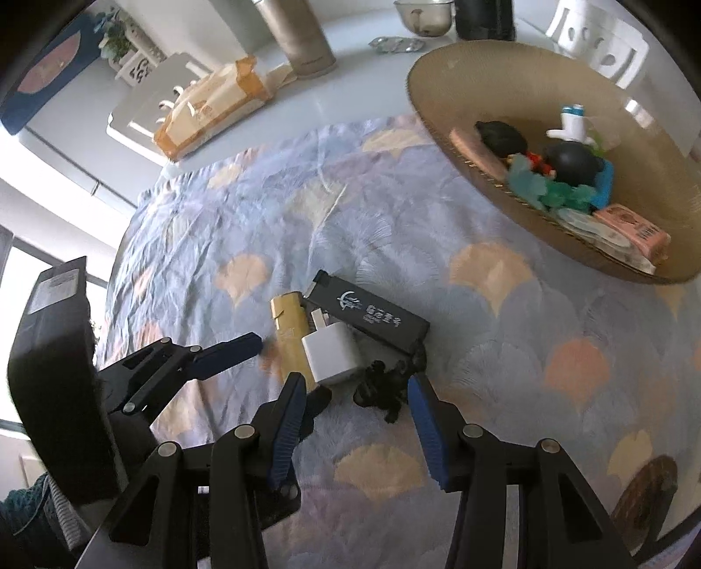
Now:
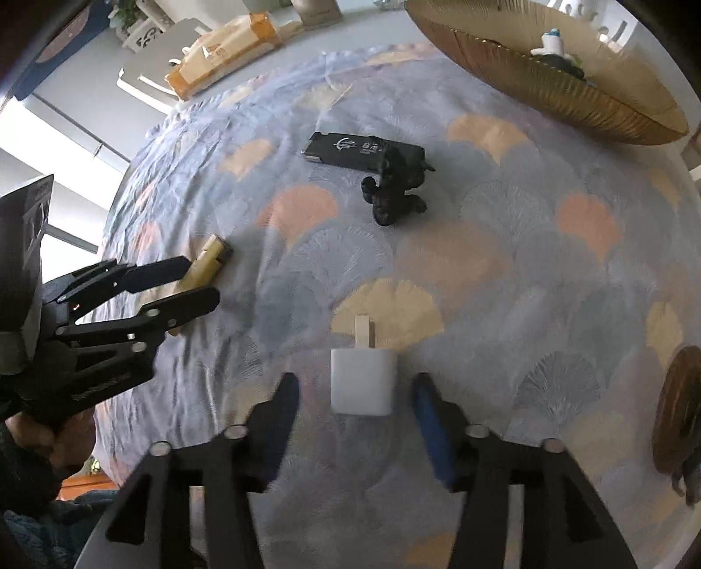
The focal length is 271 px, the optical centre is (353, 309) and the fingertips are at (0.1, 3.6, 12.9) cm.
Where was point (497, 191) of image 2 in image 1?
[489, 353]
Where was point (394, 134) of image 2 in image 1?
[392, 275]
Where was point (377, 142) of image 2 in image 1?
[380, 307]
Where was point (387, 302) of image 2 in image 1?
[380, 464]
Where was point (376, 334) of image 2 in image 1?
[369, 485]
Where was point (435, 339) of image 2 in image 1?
[415, 491]
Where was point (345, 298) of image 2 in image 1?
[345, 455]
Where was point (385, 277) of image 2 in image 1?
[378, 443]
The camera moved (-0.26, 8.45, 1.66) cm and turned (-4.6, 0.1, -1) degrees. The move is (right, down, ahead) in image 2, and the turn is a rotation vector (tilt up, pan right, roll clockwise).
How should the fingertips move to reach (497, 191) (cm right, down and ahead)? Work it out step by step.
In image 1: (489, 353)
Lens distortion: too large to triangulate
Depth by eye ~ 13.0 cm
Right of the camera ~ 8.3 cm
Down from the camera ~ -6.9 cm
Offset = (right, down, depth) - fingertips = (8.3, -6.9, 13.0) - (0.1, 3.6, 12.9) = (8.2, -10.5, 0.1) cm
Between the fingers? no
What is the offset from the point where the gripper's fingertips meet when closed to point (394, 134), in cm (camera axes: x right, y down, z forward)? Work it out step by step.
In image 1: (392, 275)
Lens distortion: too large to triangulate
Depth by eye ~ 15.7 cm
Right of the camera ~ 2.8 cm
Down from the camera ~ -12.1 cm
Offset = (right, down, depth) - fingertips = (2.8, -12.1, 15.7) - (0.1, 3.6, 12.9) = (2.7, -15.7, 2.8) cm
Between the fingers? no
